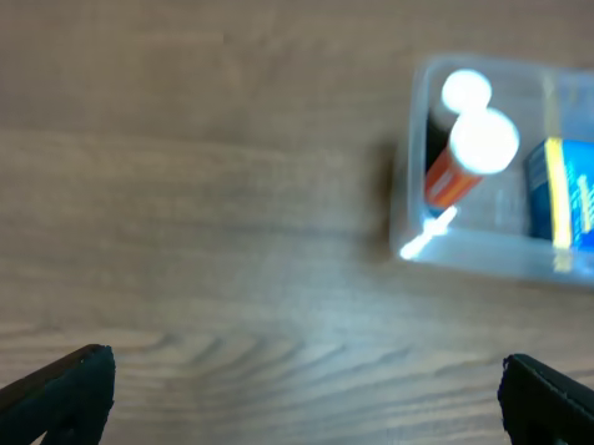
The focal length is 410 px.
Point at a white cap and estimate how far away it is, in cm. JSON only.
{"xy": [483, 137], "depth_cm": 20.8}
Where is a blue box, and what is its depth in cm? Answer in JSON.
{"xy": [574, 175], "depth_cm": 32.3}
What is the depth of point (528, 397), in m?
0.08
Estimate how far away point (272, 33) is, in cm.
39.3
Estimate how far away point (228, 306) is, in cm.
30.9
